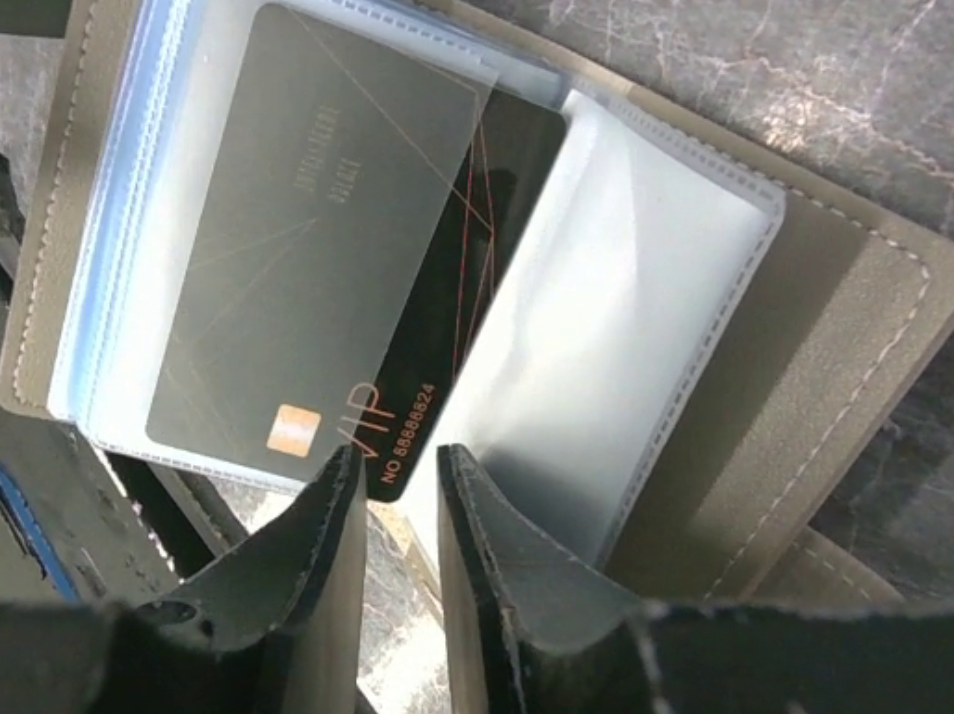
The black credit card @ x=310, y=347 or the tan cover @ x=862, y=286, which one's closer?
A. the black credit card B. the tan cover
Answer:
B
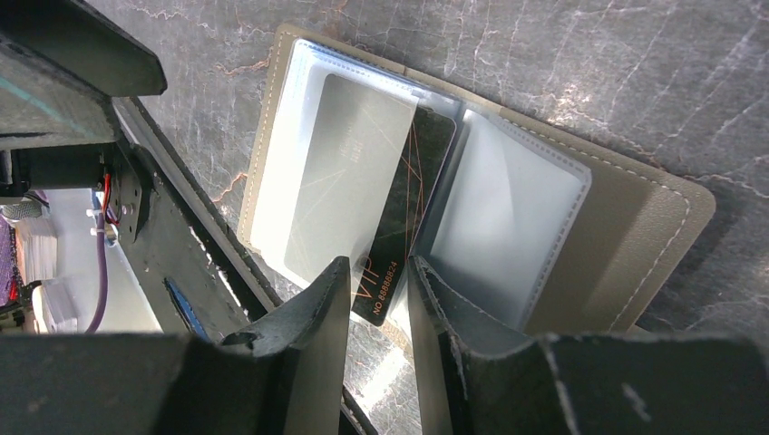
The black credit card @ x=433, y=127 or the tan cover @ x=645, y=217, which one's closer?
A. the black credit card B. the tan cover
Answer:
B
